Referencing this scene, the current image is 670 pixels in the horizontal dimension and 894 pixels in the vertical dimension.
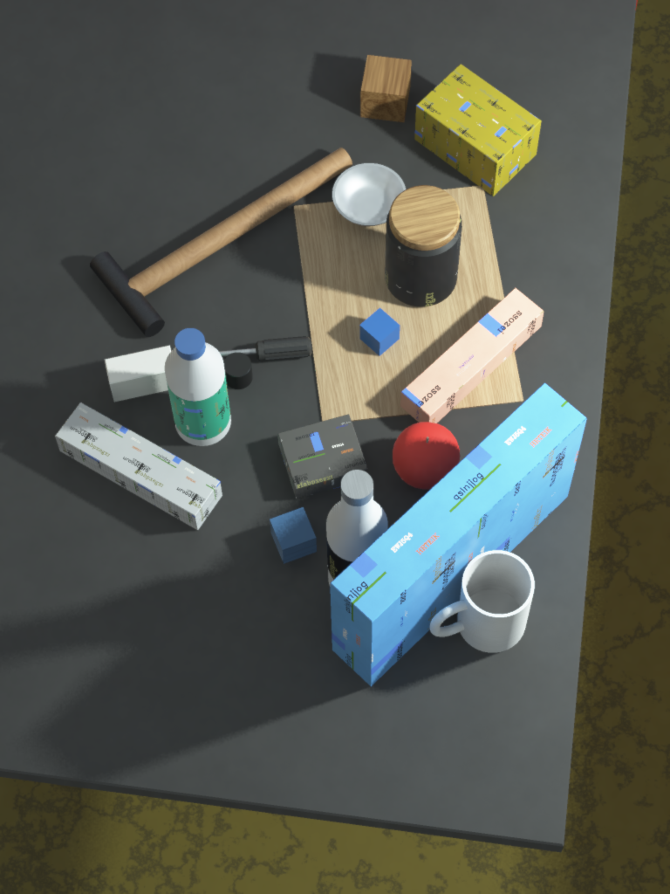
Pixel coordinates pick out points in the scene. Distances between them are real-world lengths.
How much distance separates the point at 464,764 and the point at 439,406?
1.252ft

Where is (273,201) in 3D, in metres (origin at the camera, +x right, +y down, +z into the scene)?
(-0.070, -0.278, 2.107)

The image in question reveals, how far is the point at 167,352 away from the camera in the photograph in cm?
200.1

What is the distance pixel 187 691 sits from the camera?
1.880 metres

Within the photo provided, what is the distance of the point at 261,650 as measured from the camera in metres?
1.897

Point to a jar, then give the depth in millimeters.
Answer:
[422,245], 1955 millimeters

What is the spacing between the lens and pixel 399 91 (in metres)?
2.138

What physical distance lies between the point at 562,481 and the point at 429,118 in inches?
18.68

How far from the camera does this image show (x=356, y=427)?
2.008 metres

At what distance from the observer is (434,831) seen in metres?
1.825

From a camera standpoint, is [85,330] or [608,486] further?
[608,486]

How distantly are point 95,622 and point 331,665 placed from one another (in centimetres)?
24.8

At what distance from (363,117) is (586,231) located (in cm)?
29.9

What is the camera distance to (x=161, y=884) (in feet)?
8.831

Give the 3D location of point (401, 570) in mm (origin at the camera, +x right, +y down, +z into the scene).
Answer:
(62, 115, 1735)

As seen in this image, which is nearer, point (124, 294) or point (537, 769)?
point (537, 769)

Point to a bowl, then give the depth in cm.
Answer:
(366, 193), 213.1 cm

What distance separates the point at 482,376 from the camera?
79.45 inches

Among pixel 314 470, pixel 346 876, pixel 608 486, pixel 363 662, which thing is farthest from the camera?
pixel 608 486
